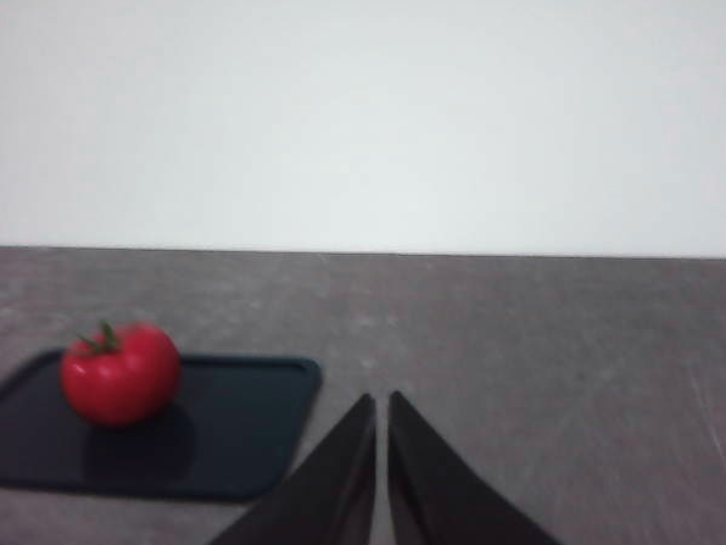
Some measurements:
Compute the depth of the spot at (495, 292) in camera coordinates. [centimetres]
62.6 cm
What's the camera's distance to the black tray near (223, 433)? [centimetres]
41.1 cm
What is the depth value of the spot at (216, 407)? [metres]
0.441 m
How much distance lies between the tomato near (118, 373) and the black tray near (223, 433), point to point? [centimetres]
8.6 cm
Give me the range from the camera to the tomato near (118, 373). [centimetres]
39.2 cm
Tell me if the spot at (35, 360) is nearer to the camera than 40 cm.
no
